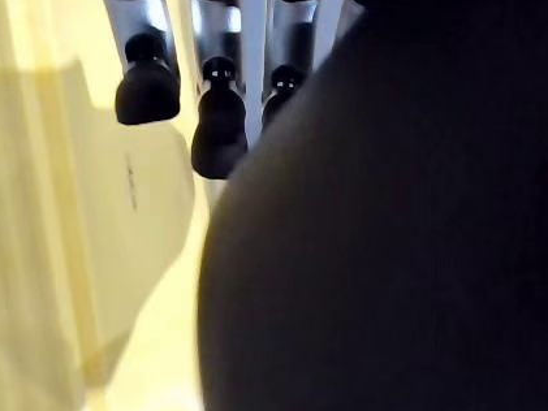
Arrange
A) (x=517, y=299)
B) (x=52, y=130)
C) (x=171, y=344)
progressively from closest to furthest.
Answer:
(x=517, y=299)
(x=52, y=130)
(x=171, y=344)

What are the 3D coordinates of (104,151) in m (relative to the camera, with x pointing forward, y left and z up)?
(0.127, 0.054, 0.017)

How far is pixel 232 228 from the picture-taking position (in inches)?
2.92

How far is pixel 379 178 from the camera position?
5.6cm

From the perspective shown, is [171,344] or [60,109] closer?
[60,109]

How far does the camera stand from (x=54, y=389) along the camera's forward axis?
0.410 feet

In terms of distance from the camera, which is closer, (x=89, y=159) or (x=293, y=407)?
(x=293, y=407)

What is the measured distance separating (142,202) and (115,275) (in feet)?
0.086

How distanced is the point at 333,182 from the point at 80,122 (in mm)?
96

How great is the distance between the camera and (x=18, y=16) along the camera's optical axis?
113 millimetres

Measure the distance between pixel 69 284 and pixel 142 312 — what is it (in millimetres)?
33

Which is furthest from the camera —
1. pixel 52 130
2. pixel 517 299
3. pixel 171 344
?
pixel 171 344

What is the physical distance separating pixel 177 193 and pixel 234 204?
9.7 cm

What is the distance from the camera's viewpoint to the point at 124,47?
100 millimetres

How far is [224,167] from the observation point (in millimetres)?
113

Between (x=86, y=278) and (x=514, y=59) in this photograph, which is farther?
(x=86, y=278)

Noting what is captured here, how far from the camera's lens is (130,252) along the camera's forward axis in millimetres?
139

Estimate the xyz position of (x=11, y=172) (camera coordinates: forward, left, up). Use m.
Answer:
(0.116, 0.078, 0.010)

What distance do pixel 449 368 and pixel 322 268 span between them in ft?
0.064

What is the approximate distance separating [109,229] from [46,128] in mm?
37

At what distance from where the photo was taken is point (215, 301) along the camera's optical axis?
0.234 ft

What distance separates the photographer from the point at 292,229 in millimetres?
65

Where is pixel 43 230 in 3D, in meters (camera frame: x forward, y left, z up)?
(0.119, 0.069, -0.007)
